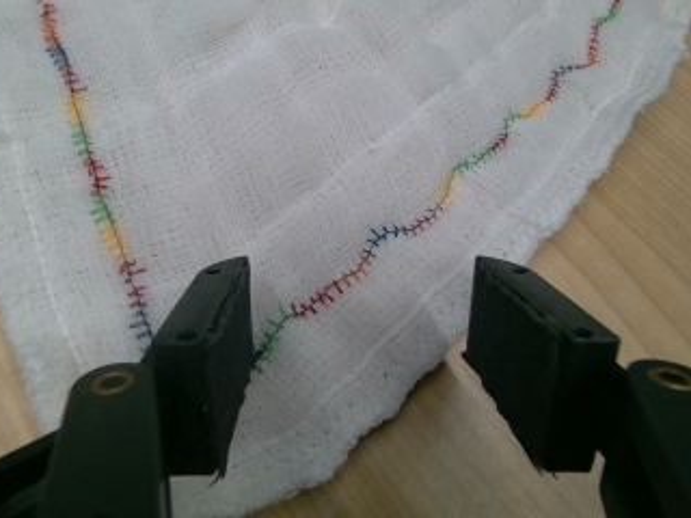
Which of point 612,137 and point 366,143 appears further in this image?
point 612,137

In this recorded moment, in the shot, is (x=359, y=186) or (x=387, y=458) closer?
(x=387, y=458)

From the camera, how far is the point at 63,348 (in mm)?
99

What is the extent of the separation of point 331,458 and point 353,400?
0.011m

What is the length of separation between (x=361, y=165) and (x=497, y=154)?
4.4 centimetres

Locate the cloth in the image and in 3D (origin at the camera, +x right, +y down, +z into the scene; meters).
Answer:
(296, 139), at (-0.014, -0.034, 0.132)

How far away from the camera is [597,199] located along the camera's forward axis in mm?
145

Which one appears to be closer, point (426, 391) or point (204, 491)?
point (204, 491)

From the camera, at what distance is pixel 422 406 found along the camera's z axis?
0.108 metres

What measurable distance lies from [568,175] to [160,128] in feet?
0.395

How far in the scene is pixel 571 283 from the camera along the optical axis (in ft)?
0.429

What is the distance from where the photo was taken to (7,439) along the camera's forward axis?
0.296ft

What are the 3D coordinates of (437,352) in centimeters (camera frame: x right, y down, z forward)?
(1.9, 2.0, 9.9)

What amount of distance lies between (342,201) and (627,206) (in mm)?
90

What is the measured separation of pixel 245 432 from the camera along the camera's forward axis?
0.087 metres

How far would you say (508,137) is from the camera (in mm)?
148

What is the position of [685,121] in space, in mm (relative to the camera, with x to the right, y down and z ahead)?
(116, -47, 166)

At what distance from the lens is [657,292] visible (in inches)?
5.32
